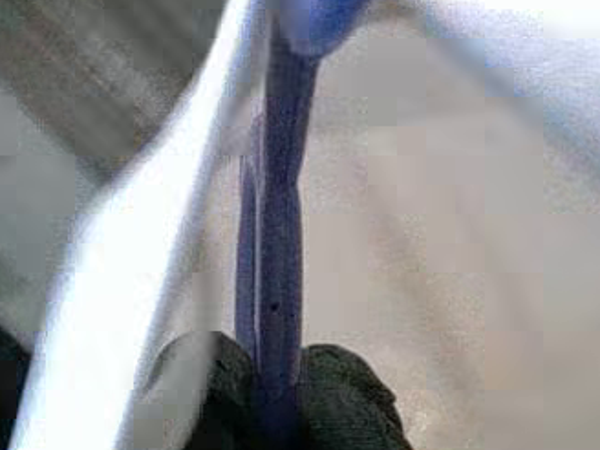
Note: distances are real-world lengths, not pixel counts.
Next, the distance between the spot at pixel (282,383) and the spot at pixel (266,116).
Answer: About 1 inch
Next, the distance between the spot at pixel (339,399) and the spot at pixel (300,128).
Answer: About 1 inch
Taking 2 inches as the threshold, is the spot at pixel (339,399) beyond it from the camera? Answer yes or no.
Answer: Yes
